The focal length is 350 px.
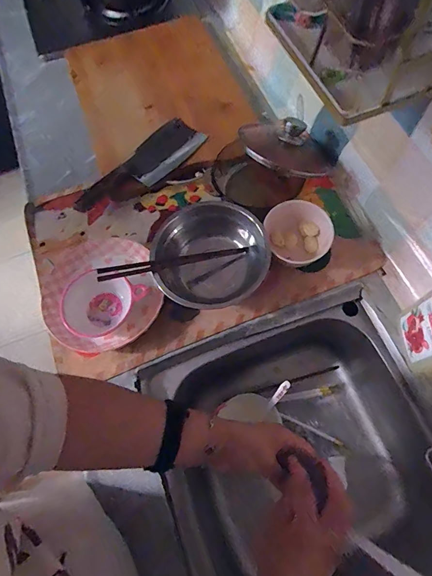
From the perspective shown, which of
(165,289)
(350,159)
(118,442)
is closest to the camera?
(118,442)

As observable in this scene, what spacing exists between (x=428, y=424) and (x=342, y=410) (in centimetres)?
18.9

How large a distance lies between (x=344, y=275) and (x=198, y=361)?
288 millimetres

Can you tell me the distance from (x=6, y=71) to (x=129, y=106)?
0.936 feet

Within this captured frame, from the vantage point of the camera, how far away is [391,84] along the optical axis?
34.2cm

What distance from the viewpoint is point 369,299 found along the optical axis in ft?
1.897

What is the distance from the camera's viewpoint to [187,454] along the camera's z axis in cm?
39.8

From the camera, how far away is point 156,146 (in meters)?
0.672

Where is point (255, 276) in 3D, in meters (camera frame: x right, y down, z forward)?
(0.063, -0.018, 0.546)

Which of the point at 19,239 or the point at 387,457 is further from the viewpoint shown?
the point at 19,239

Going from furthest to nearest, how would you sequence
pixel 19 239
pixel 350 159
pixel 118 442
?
pixel 19 239 → pixel 350 159 → pixel 118 442

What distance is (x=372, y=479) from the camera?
2.152 ft

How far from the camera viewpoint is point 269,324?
0.581m

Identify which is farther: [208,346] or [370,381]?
[370,381]

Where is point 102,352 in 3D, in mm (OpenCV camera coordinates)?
(-178, 101, 558)

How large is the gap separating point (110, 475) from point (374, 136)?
658 millimetres

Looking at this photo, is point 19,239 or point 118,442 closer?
point 118,442

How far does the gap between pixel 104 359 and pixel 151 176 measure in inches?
13.71

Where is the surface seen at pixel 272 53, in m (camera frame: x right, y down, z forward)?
(0.121, -0.500, 0.728)

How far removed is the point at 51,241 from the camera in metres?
0.657

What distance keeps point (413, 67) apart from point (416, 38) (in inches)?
1.14

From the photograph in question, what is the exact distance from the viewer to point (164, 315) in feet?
1.852

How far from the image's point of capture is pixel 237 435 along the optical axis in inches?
15.98
